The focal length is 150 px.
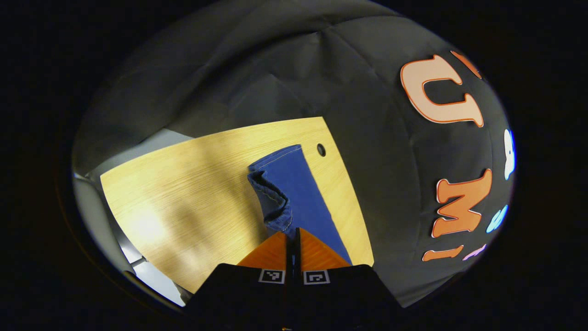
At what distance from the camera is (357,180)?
0.628 metres

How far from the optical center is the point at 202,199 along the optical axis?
22.9cm

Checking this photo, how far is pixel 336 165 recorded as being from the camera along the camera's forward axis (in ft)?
1.978

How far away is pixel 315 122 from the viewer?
0.586 m

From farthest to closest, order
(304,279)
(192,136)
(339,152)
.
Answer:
(192,136), (339,152), (304,279)

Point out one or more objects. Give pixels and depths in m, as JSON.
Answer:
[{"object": "jeans", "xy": [298, 192], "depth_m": 0.407}, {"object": "worktop", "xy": [183, 192], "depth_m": 0.205}]

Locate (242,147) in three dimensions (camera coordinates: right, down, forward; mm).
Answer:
(-119, -55, 323)

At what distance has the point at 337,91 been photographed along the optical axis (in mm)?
477

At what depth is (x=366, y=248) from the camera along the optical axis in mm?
668

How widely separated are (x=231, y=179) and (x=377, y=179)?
0.556 m

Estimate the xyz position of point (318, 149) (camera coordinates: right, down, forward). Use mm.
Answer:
(94, -81, 539)

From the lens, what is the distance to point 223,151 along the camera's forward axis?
0.937 ft

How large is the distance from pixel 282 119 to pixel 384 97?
1.785 feet

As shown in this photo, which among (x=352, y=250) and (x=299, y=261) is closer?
(x=299, y=261)

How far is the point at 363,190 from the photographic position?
63.0 centimetres

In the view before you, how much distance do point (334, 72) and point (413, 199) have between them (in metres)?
0.655

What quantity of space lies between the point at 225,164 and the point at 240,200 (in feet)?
0.297

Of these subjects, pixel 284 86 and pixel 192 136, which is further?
pixel 192 136
